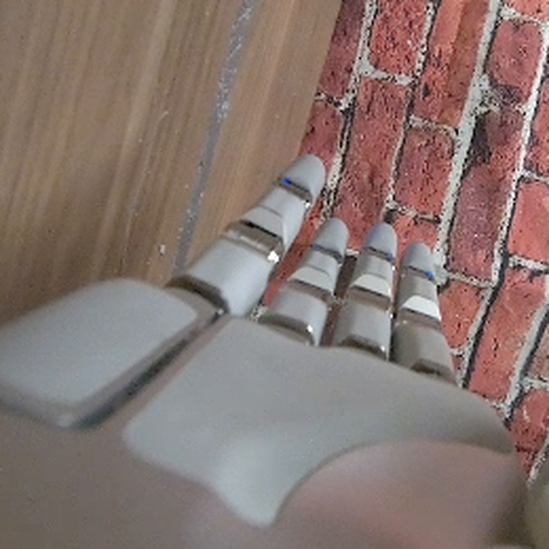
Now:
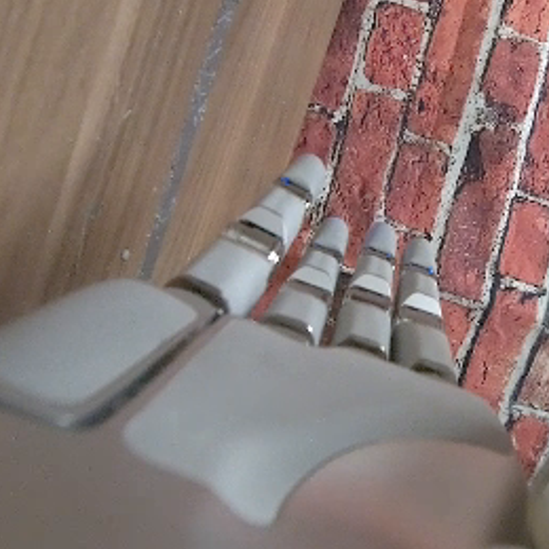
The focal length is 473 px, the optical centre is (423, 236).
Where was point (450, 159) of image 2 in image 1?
[456, 142]
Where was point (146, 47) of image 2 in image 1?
[179, 50]
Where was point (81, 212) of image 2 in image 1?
[126, 211]
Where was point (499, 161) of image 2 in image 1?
[504, 142]
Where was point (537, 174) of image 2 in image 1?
[542, 153]
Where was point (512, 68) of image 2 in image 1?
[514, 49]
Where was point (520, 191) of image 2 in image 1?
[526, 171]
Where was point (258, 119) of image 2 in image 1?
[272, 111]
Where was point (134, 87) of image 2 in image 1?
[169, 90]
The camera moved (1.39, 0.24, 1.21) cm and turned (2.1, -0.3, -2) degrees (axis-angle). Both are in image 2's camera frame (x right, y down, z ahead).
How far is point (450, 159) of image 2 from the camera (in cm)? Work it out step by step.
Match in image 1: (456, 142)
Lens distortion: small, but non-square pixels can throw off triangulation
Estimated depth ~ 53.7 cm
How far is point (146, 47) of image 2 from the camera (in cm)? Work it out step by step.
Match in image 1: (179, 50)
Lens distortion: small, but non-square pixels can throw off triangulation
Estimated depth ~ 21.1 cm
